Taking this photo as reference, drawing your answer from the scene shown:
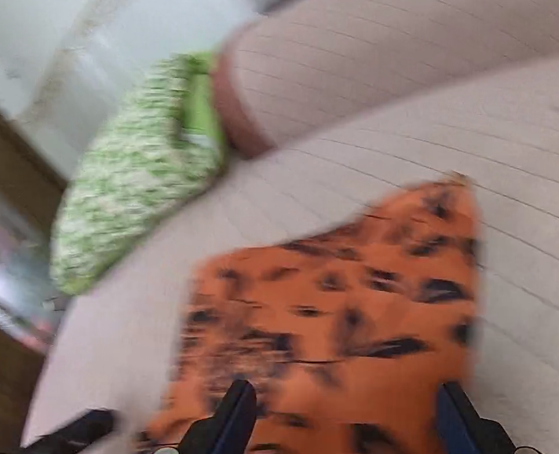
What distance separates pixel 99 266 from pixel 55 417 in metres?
0.344

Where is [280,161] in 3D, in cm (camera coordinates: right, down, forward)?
(-0.1, -9.9, 53.6)

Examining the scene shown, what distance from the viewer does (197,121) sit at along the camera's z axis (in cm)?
65.7

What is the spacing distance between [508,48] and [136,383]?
23.76 inches

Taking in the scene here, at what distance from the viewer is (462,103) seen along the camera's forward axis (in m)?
0.356

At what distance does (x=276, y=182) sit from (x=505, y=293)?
0.353m

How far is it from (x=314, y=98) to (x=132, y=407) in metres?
0.495

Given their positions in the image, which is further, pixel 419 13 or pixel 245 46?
pixel 245 46

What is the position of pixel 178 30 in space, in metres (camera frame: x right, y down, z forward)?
(-0.284, -0.525, 0.824)

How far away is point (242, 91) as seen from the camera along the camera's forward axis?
2.019ft

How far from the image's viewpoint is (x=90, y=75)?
100.2 centimetres

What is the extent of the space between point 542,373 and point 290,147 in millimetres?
490

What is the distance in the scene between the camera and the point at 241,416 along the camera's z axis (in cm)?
9.4

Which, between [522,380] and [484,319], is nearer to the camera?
[522,380]

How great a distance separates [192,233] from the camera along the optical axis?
53.7 cm

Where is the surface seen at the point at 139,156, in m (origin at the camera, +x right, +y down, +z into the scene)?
(-0.257, -0.134, 0.614)

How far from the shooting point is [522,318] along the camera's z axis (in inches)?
6.19

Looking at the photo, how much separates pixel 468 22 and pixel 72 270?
34.28 inches

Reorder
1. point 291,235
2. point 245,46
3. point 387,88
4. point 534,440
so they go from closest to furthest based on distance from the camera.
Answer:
point 534,440 < point 291,235 < point 387,88 < point 245,46

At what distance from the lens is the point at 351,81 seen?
1.640ft

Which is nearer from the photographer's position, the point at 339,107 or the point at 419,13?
the point at 419,13

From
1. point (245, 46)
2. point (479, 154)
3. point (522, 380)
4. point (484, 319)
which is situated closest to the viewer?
point (522, 380)

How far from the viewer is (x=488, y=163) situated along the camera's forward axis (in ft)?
0.856
